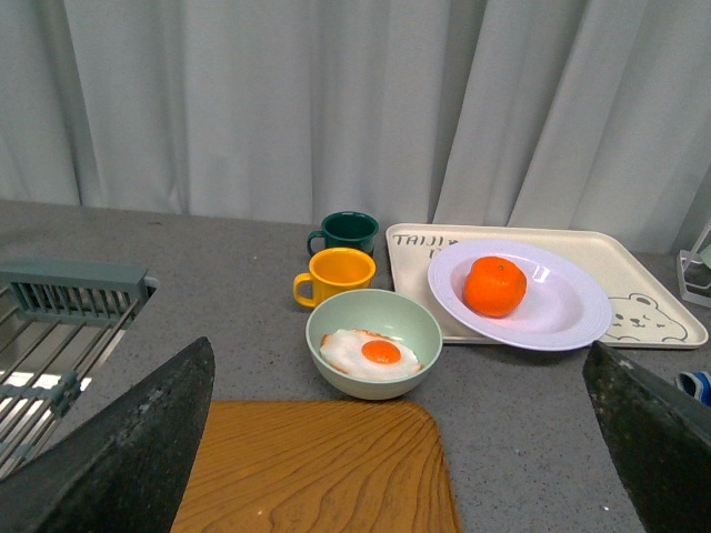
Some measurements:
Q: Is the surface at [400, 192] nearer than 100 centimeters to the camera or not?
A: yes
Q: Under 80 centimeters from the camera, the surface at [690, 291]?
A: yes
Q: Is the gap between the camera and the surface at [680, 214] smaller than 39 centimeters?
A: no
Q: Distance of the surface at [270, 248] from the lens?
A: 67.0 centimeters
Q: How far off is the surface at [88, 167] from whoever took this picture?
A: 72.7 centimeters
